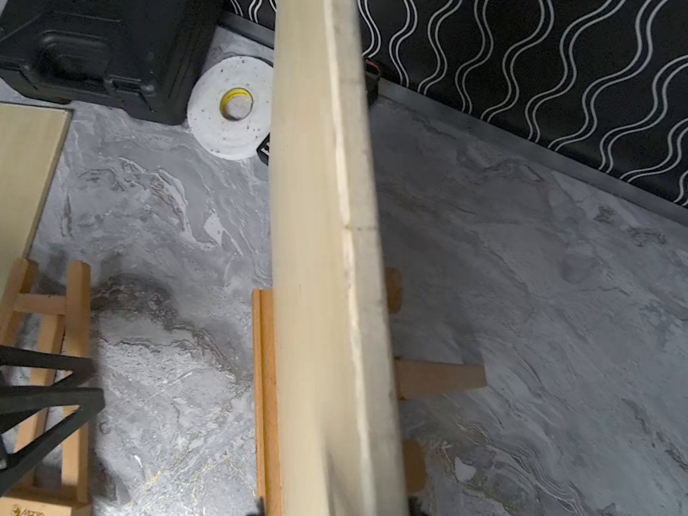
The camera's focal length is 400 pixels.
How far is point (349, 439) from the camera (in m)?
0.084
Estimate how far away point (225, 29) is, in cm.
51.2
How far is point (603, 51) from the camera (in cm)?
34.2
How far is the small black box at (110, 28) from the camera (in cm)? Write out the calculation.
True size ≈ 22.9 cm
Opposite edges: (4, 8), (208, 47)
Size in the image = sqrt((208 - 4)^2 + (47 - 8)^2) = 208 px
Distance = focal length * true size / size in the image = 400 * 22.9 / 208 = 44.0 cm
